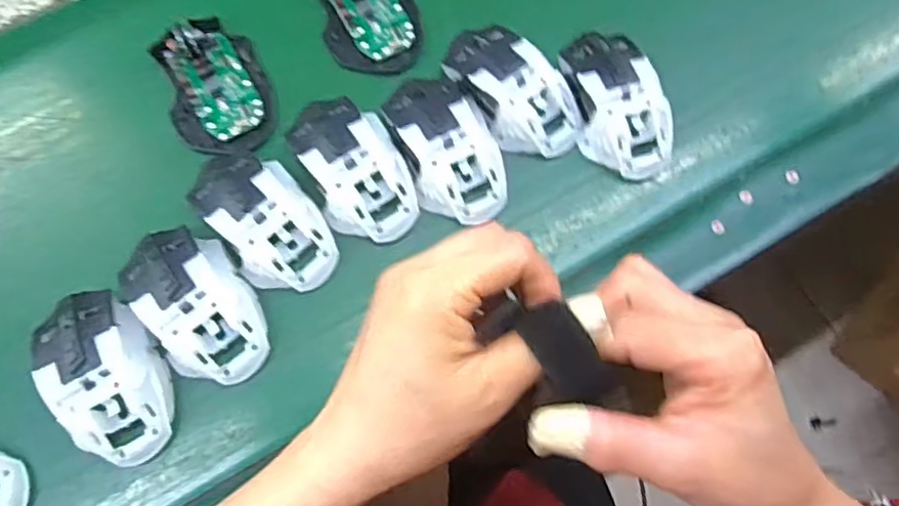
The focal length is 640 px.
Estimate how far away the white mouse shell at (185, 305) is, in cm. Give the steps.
Endpoints: (144, 236), (251, 376)
Physical size ≈ 11.5 cm
Apparent size = √((251 − 144)² + (376 − 236)²) = 176 px
Distance from the camera = focal length × physical size / apparent size = 640 × 11.5 / 176 = 41.8 cm
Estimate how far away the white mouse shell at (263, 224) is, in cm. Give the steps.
Endpoints: (215, 157), (314, 289)
Physical size ≈ 11.2 cm
Apparent size = √((314 − 215)² + (289 − 157)²) = 165 px
Distance from the camera = focal length × physical size / apparent size = 640 × 11.2 / 165 = 43.4 cm
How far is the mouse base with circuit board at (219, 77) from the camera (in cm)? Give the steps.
Endpoints: (193, 19), (237, 153)
Physical size ≈ 10.4 cm
Apparent size = √((237 − 193)² + (153 − 19)²) = 141 px
Distance from the camera = focal length × physical size / apparent size = 640 × 10.4 / 141 = 47.2 cm
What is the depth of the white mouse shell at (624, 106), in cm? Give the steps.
Endpoints: (598, 32), (633, 181)
Physical size ≈ 11.0 cm
Apparent size = √((633 − 598)² + (181 − 32)²) = 153 px
Distance from the camera = focal length × physical size / apparent size = 640 × 11.0 / 153 = 46.0 cm
